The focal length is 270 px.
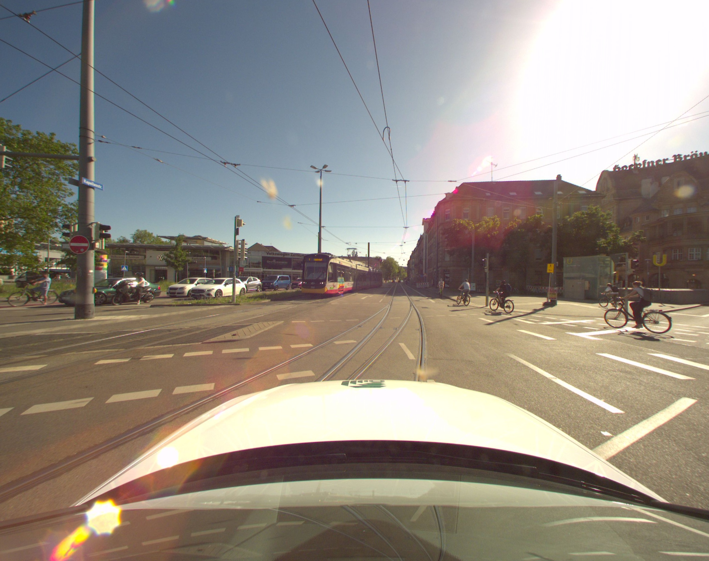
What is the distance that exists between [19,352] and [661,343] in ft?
49.8

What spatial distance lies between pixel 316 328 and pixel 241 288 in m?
14.0

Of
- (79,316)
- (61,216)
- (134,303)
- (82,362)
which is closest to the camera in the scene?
(82,362)

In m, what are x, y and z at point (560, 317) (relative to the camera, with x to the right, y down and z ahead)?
(10.08, 1.89, 13.34)

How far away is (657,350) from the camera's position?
611 centimetres

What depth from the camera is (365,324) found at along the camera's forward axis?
9.65m

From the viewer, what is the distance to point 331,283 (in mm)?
20577

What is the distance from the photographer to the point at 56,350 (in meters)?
5.73

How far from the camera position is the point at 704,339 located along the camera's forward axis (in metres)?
7.72

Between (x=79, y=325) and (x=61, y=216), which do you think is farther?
(x=61, y=216)

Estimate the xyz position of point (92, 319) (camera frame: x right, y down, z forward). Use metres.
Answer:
(-8.93, 1.34, 8.87)

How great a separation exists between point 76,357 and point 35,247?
137 ft

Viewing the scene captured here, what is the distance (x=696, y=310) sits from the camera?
749 inches

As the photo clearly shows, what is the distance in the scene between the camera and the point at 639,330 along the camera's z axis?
930cm

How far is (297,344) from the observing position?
6495mm

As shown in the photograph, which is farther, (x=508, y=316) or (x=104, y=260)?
(x=104, y=260)

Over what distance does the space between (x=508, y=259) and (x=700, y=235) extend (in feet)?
91.7

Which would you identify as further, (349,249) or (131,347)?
(349,249)

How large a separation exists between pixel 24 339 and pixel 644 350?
14668 millimetres

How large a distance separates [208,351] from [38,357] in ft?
10.3

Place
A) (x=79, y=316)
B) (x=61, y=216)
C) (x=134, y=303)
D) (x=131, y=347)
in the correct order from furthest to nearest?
1. (x=61, y=216)
2. (x=134, y=303)
3. (x=79, y=316)
4. (x=131, y=347)

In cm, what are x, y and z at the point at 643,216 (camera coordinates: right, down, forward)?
(5020, -1089, 4689)

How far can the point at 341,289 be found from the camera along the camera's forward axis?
23453mm
